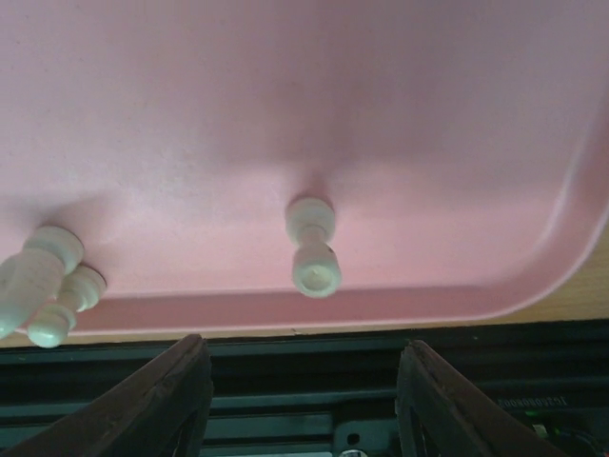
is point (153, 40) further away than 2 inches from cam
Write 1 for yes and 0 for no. 1
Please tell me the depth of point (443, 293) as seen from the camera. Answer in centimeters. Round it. Looks like 14 centimeters.
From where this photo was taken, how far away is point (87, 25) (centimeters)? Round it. 9 centimeters.
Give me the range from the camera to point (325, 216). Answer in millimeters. It's roughly 118 millimeters from the lens.
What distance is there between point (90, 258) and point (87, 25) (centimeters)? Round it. The distance is about 8 centimeters.
